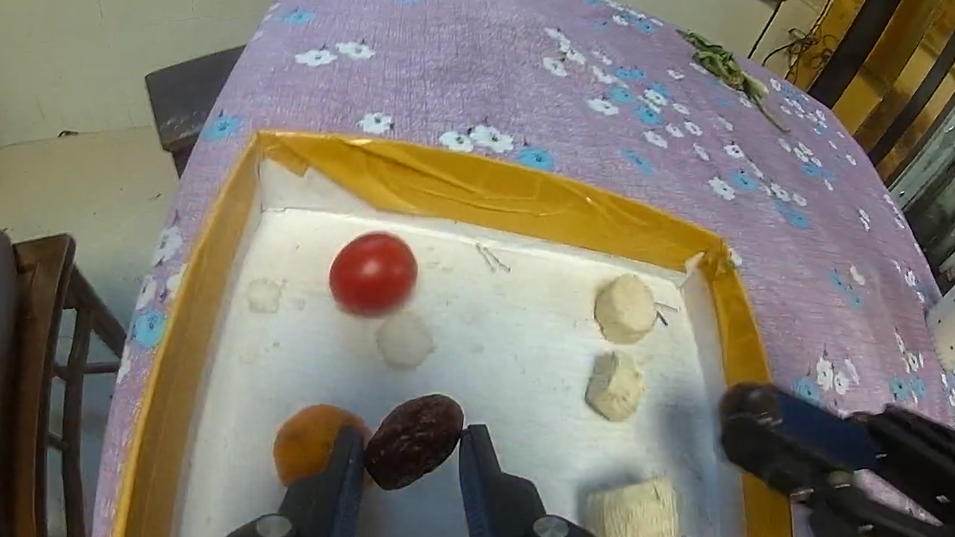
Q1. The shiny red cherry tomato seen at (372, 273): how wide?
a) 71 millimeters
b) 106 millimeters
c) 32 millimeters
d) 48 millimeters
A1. c)

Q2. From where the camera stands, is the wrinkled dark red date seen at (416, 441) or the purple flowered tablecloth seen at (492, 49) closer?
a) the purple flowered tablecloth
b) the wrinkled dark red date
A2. b)

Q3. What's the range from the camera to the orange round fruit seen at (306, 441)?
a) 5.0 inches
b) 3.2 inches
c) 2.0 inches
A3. a)

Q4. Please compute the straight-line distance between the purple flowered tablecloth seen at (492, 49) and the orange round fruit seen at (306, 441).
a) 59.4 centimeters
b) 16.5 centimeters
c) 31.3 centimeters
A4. c)

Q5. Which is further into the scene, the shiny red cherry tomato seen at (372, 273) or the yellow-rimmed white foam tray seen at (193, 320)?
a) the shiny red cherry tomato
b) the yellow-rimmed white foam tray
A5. a)

